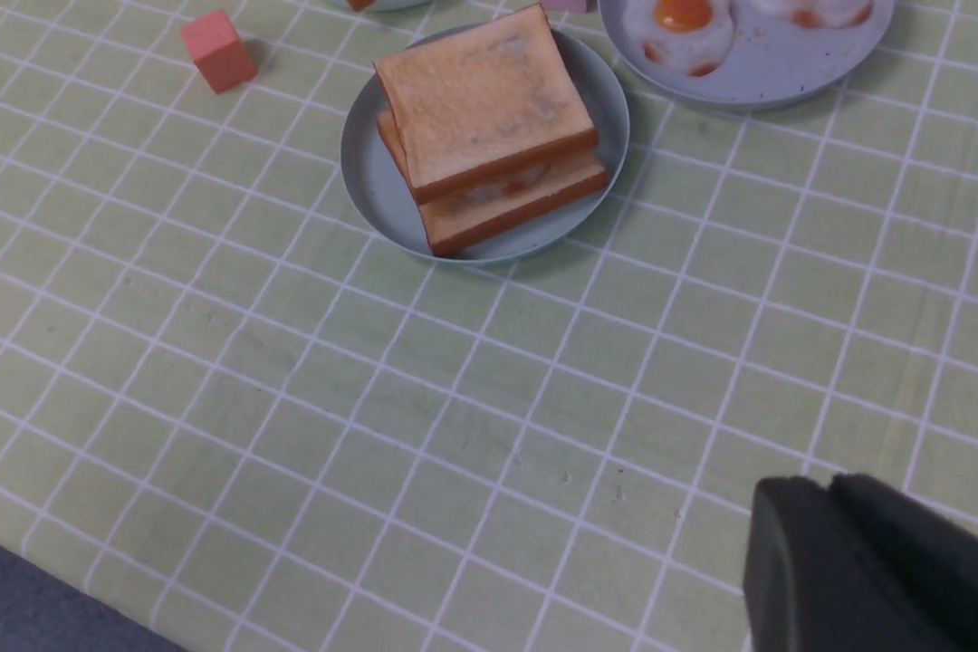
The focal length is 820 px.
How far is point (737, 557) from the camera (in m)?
0.42
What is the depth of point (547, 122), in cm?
48.7
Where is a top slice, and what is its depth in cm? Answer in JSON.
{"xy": [489, 110], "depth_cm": 49.9}
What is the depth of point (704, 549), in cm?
42.2
